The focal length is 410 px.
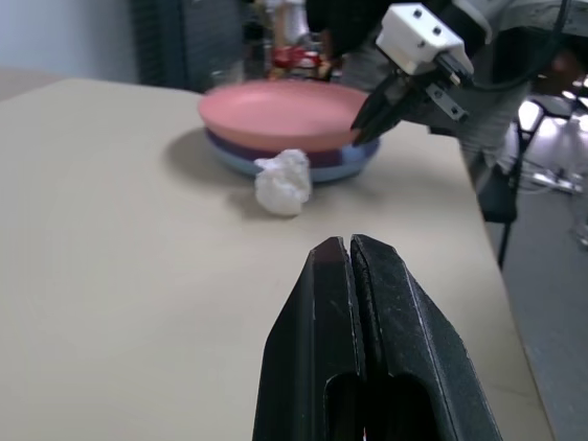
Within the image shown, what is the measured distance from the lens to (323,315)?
0.066 metres

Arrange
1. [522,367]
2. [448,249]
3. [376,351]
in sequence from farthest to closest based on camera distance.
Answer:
1. [448,249]
2. [522,367]
3. [376,351]

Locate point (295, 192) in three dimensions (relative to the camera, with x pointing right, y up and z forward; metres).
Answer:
(0.001, 0.023, 0.335)

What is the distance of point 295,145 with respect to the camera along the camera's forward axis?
1.154ft

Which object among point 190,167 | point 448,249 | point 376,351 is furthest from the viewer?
point 190,167

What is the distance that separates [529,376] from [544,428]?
0.102 ft

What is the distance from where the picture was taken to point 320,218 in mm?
341

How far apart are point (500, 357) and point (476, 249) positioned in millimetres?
105

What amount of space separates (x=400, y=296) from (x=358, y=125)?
313 millimetres

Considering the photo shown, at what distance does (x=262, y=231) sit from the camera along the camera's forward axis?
0.324 meters

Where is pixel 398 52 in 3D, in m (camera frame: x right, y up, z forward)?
(0.080, 0.130, 0.313)

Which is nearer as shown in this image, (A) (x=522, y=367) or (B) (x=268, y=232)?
(A) (x=522, y=367)

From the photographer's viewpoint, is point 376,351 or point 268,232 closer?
point 376,351

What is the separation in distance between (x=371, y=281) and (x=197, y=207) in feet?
0.956

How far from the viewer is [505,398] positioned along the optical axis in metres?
0.214

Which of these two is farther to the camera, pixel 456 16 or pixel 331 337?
pixel 456 16

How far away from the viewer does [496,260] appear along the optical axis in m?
0.311

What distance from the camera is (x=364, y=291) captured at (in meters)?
0.071

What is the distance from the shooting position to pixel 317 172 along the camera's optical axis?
373mm

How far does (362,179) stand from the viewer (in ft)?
1.315

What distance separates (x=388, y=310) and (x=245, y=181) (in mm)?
330

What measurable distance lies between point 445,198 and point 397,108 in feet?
0.317

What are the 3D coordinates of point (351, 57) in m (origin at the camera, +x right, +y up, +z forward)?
(0.122, 0.348, 0.869)
